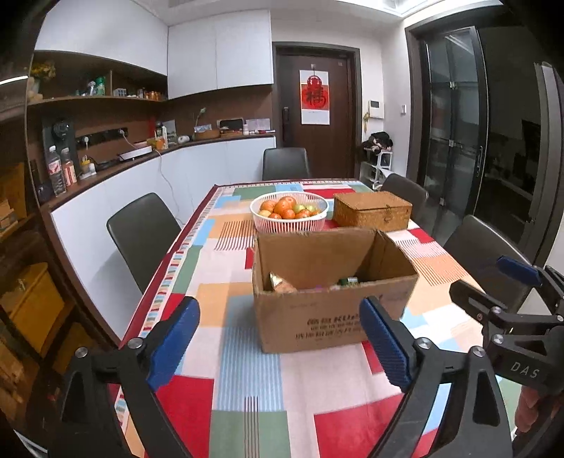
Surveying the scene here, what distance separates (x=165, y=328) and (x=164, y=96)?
8.094 ft

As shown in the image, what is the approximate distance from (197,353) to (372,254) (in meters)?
0.381

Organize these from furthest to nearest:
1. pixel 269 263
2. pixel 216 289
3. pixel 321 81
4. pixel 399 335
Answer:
pixel 321 81 > pixel 216 289 > pixel 269 263 > pixel 399 335

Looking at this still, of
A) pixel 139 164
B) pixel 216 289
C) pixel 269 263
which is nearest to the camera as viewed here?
pixel 269 263

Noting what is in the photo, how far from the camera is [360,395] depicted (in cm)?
24.8

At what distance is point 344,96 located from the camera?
2.052m

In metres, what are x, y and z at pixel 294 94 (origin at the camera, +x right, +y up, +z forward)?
(0.170, 1.632, 2.034)

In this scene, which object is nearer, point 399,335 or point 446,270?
point 399,335

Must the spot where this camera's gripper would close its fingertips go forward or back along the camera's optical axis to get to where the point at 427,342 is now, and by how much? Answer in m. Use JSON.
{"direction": "back", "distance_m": 0.062}

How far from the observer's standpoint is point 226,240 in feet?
2.185

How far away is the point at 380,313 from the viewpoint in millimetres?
94

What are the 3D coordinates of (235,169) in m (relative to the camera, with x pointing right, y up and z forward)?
(-0.421, 0.678, 1.985)

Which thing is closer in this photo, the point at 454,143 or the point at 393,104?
the point at 454,143

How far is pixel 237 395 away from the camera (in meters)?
0.262

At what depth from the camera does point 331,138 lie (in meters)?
2.321

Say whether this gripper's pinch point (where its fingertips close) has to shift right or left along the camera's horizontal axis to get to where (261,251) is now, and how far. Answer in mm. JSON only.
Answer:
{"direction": "left", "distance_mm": 31}

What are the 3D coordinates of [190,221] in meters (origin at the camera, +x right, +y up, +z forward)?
(-0.351, 0.071, 0.805)

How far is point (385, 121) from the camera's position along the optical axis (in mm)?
1976

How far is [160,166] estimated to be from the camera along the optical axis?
4.568 feet

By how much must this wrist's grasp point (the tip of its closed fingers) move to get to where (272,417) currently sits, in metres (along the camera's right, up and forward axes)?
(-0.010, -0.217, 0.100)

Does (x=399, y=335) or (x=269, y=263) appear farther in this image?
(x=269, y=263)

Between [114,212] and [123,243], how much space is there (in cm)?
38.6

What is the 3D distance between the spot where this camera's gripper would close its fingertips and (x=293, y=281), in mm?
303

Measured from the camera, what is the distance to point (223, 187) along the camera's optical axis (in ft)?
3.887

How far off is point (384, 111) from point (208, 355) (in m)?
2.684

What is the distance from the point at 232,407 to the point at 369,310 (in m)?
0.279

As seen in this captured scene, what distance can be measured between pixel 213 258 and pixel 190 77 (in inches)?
74.88
